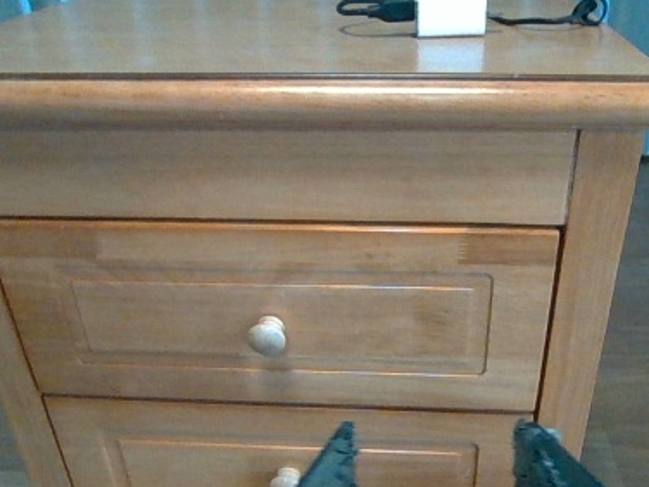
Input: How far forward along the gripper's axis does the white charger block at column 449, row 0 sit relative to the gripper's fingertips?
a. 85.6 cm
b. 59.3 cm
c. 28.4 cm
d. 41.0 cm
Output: d.
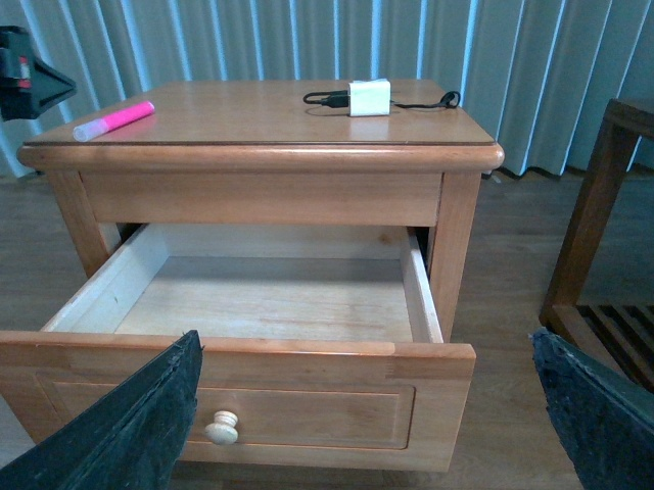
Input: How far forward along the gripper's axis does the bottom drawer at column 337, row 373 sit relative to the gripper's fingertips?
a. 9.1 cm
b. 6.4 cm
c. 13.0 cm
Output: c.
